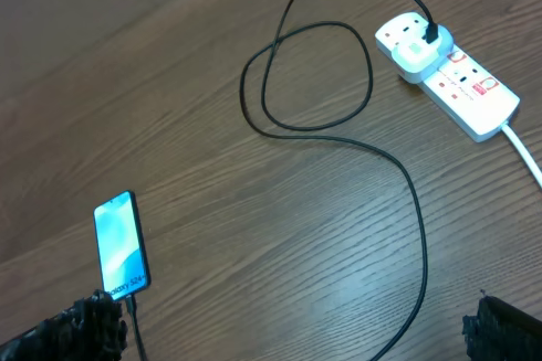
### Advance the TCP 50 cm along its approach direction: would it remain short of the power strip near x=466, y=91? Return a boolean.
False

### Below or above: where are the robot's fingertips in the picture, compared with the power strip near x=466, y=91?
Below

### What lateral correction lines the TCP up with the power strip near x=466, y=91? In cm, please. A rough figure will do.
19 right

